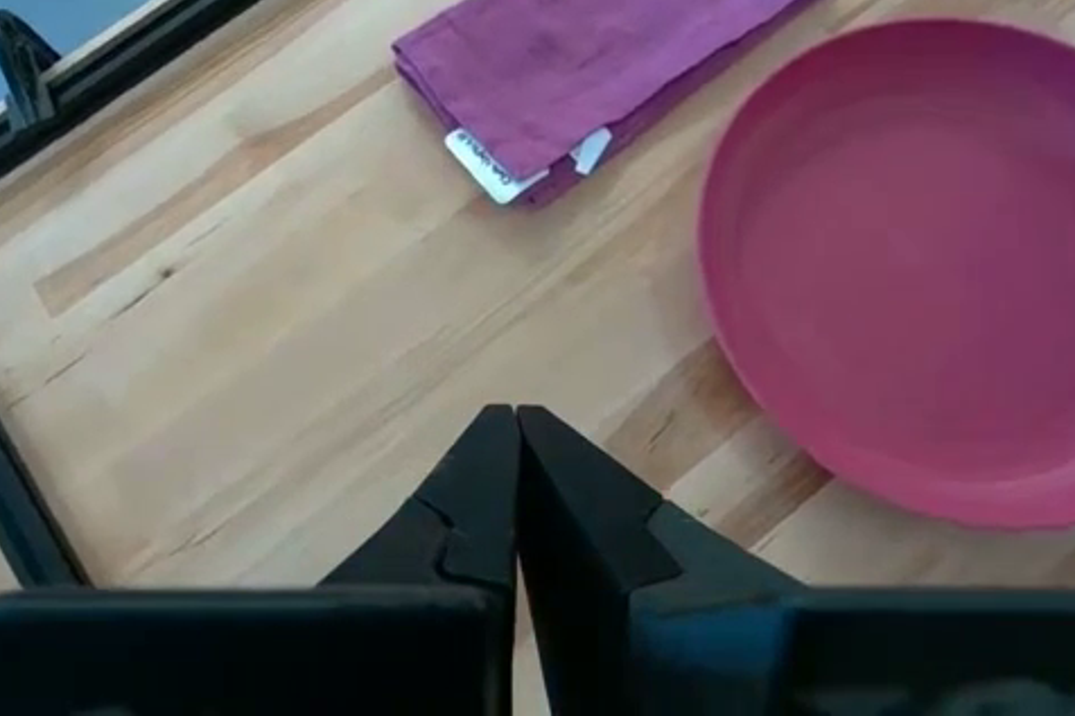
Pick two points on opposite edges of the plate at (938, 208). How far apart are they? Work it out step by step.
True size ≈ 24.8 cm
Opposite edges: (937, 21), (937, 516)
Size in pixels = 516 − 21 = 495 px
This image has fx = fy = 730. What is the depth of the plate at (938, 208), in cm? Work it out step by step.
Depth = focal length × true size / size in pixels = 730 × 24.8 / 495 = 36.6 cm
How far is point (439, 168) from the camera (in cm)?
40.9
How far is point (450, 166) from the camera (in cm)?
40.9
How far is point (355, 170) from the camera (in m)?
0.41
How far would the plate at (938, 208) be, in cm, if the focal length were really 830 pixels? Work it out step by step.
Depth = focal length × true size / size in pixels = 830 × 24.8 / 495 = 41.6 cm
